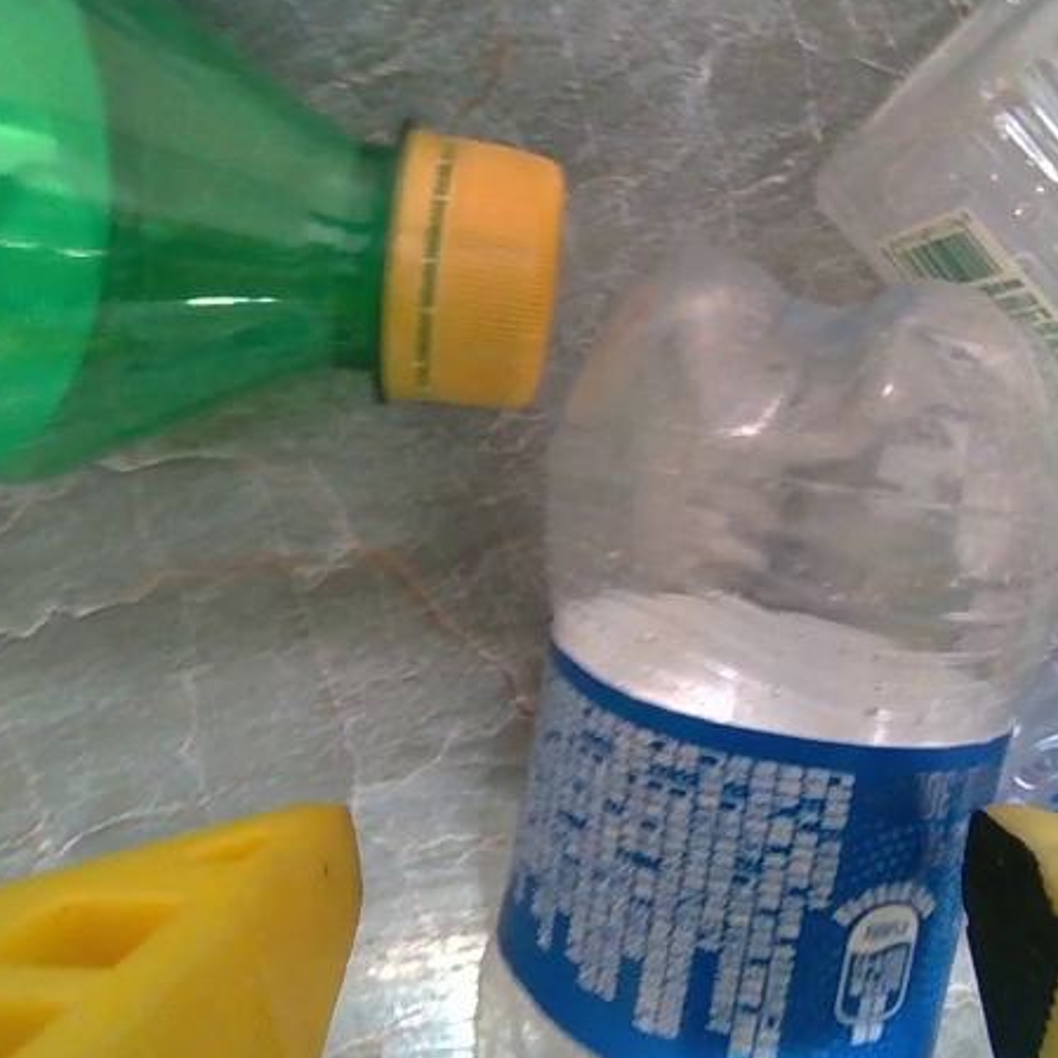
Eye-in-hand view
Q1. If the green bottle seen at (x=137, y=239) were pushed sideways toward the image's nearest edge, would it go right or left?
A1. Left

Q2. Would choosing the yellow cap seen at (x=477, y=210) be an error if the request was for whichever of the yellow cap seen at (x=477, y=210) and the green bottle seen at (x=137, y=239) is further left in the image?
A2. Yes

